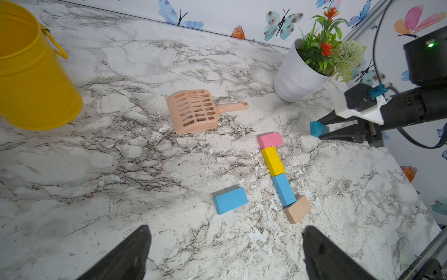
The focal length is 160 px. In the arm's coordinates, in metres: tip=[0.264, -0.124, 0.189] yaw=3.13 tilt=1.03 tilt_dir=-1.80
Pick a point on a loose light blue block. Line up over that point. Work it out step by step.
Loose light blue block: pixel (231, 200)
Spot straight below the gripper: (185, 236)
Error right in the picture ≈ 0.070 m
Error up in the picture ≈ 0.053 m
Picture right, in the arm's axes = (cos(yaw), sin(yaw)) = (cos(3.13), sin(3.13)) = (-1.000, 0.012)
Picture up, in the arm's axes = (-sin(yaw), cos(yaw)) = (-0.012, -1.000)
Move = error right · picture right + error up · picture up = 0.070 · (-1.000, 0.012) + 0.053 · (-0.012, -1.000) = (-0.071, -0.052) m
Target = tip + move = (0.264, -0.124) + (-0.071, -0.052) = (0.193, -0.176) m
Length of the move = √((-0.071)² + (-0.052)²) = 0.088 m
Lined up before moving (within 0.02 m)? 0.088 ≥ 0.02, so no
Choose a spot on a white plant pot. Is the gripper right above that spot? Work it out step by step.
White plant pot: pixel (295, 78)
Spot straight below the gripper: (185, 236)
Error right in the picture ≈ 0.226 m
Error up in the picture ≈ 0.335 m
Picture right, in the arm's axes = (cos(yaw), sin(yaw)) = (cos(3.13), sin(3.13)) = (-1.000, 0.012)
Picture up, in the arm's axes = (-sin(yaw), cos(yaw)) = (-0.012, -1.000)
Move = error right · picture right + error up · picture up = 0.226 · (-1.000, 0.012) + 0.335 · (-0.012, -1.000) = (-0.230, -0.332) m
Target = tip + move = (0.264, -0.124) + (-0.230, -0.332) = (0.034, -0.456) m
Length of the move = √((-0.230)² + (-0.332)²) = 0.404 m
Lined up (within 0.02 m)? 0.404 ≥ 0.02, so no
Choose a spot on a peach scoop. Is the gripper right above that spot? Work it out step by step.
Peach scoop: pixel (193, 112)
Spot straight below the gripper: (185, 236)
Error right in the picture ≈ -0.012 m (measured parallel to the ground, though from here the point appears right of the landing spot)
Error up in the picture ≈ 0.204 m
Picture right, in the arm's axes = (cos(yaw), sin(yaw)) = (cos(3.13), sin(3.13)) = (-1.000, 0.012)
Picture up, in the arm's axes = (-sin(yaw), cos(yaw)) = (-0.012, -1.000)
Move = error right · picture right + error up · picture up = -0.012 · (-1.000, 0.012) + 0.204 · (-0.012, -1.000) = (0.010, -0.204) m
Target = tip + move = (0.264, -0.124) + (0.010, -0.204) = (0.274, -0.328) m
Length of the move = √(0.010² + (-0.204)²) = 0.204 m
Lined up (within 0.02 m)? 0.204 ≥ 0.02, so no
